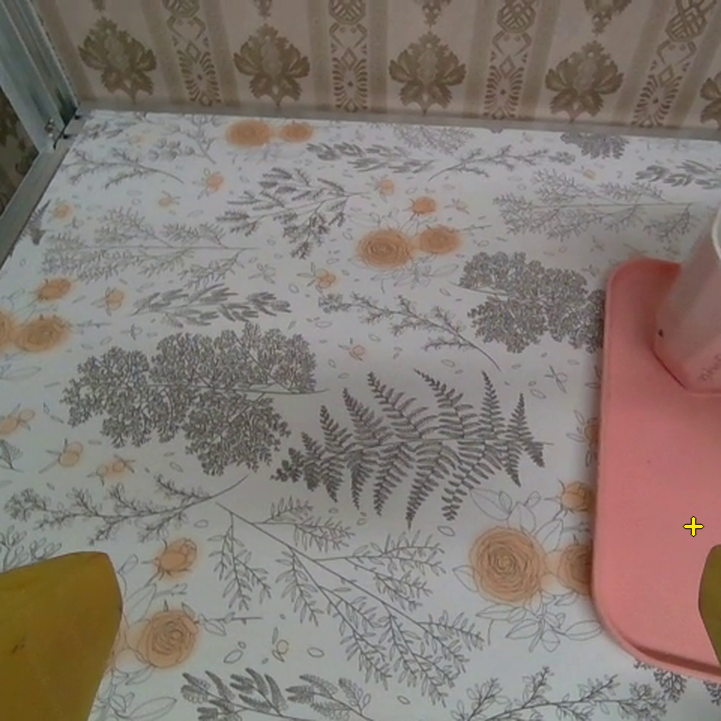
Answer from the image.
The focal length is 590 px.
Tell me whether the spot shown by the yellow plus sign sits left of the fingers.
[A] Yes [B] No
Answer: [B] No
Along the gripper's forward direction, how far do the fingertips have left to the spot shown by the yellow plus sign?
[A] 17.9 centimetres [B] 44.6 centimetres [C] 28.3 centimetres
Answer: [A] 17.9 centimetres
